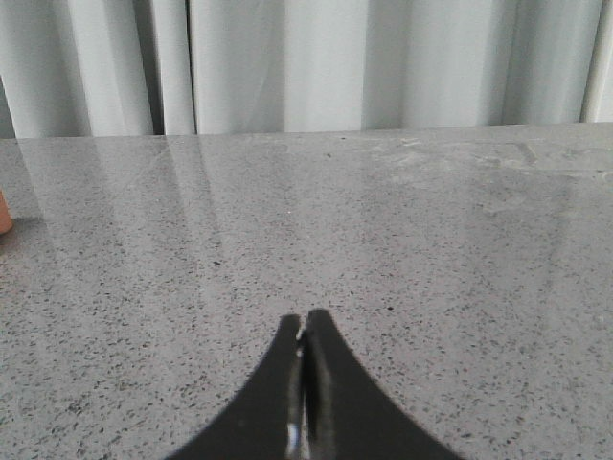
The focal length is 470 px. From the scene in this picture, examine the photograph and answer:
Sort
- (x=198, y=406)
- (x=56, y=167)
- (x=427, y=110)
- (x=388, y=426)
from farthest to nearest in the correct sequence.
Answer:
(x=427, y=110), (x=56, y=167), (x=198, y=406), (x=388, y=426)

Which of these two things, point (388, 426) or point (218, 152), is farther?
point (218, 152)

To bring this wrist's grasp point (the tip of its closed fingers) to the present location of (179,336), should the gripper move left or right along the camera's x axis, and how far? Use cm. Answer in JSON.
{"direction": "left", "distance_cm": 7.1}

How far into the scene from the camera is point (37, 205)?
1.444 feet

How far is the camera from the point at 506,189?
0.438 metres

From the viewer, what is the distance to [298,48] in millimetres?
616

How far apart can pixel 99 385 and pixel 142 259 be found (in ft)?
0.409

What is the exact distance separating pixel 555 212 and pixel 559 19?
33.9cm

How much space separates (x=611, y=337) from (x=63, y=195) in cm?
45.6

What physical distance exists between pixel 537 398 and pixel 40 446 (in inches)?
8.47

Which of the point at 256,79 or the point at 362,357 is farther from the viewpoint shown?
the point at 256,79

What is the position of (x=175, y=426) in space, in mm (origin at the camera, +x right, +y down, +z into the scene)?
(-55, 90, 205)

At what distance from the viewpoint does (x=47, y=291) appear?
1.004 feet

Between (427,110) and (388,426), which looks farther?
(427,110)

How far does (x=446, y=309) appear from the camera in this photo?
27.4cm

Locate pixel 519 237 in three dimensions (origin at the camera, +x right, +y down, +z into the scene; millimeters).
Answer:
(160, 14, 352)

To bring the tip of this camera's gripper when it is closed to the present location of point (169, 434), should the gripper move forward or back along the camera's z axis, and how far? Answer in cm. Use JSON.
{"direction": "forward", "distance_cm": 8.5}

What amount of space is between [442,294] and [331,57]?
16.47 inches

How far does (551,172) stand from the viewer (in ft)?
1.564

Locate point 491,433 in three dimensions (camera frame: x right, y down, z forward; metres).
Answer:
(0.078, 0.089, 0.196)

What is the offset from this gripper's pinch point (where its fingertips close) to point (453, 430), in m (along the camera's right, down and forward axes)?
(0.060, 0.056, 0.082)

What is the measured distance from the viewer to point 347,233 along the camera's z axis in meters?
0.367

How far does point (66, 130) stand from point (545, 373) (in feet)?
2.225

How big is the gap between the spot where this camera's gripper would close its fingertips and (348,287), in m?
0.183

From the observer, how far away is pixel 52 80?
65.5cm

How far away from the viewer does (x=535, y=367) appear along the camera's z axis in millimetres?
230

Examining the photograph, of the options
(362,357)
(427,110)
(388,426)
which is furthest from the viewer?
(427,110)
